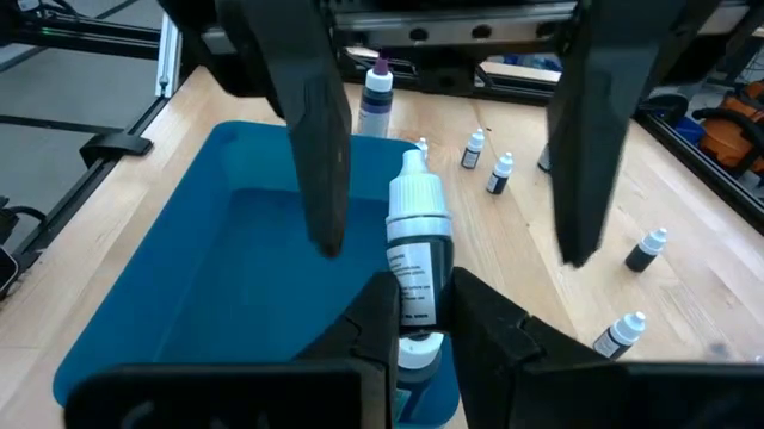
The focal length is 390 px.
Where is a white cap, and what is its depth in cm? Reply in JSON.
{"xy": [418, 216], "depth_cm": 10.1}
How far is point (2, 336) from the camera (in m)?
0.241
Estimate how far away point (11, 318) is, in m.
0.250
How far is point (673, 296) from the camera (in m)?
0.357
